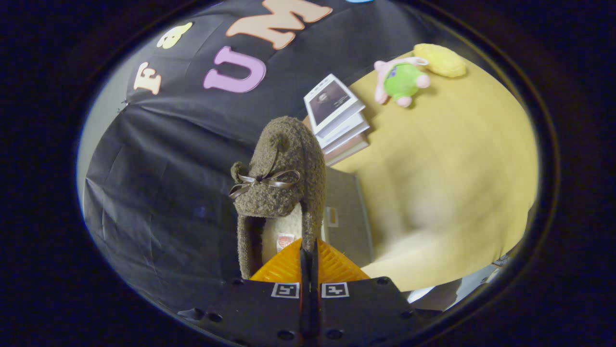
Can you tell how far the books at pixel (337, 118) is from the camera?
Depth: 40.4 cm.
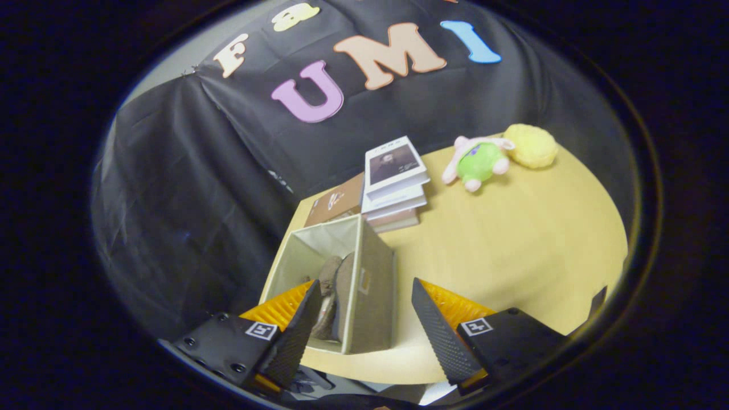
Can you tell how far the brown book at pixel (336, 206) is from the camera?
Depth: 59.5 cm.
